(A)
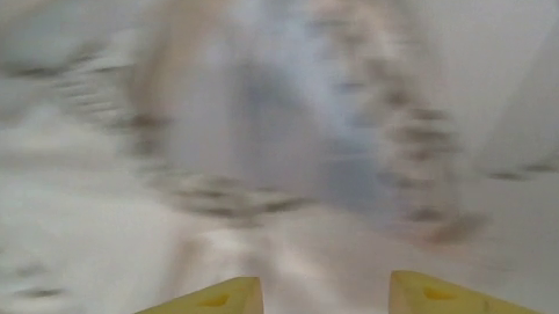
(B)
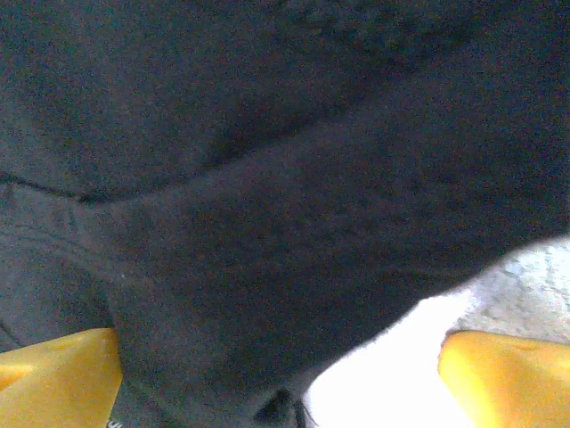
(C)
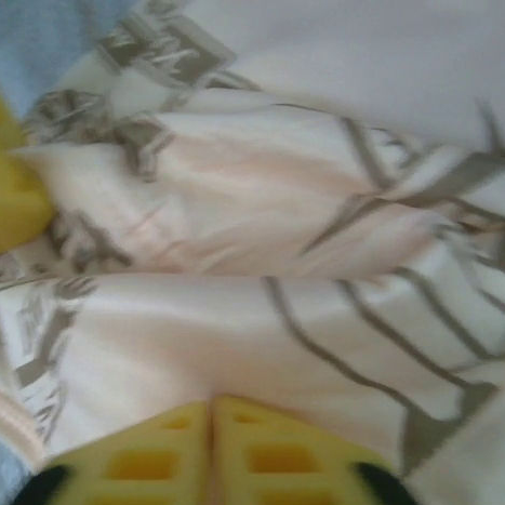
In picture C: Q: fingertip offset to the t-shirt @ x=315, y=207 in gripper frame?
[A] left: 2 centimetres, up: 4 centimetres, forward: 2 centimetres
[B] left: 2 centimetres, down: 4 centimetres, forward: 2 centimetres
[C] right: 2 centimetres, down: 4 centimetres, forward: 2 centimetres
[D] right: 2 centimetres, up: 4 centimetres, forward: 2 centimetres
[D]
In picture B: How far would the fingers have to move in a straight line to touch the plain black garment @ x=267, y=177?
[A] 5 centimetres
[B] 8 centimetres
[A]
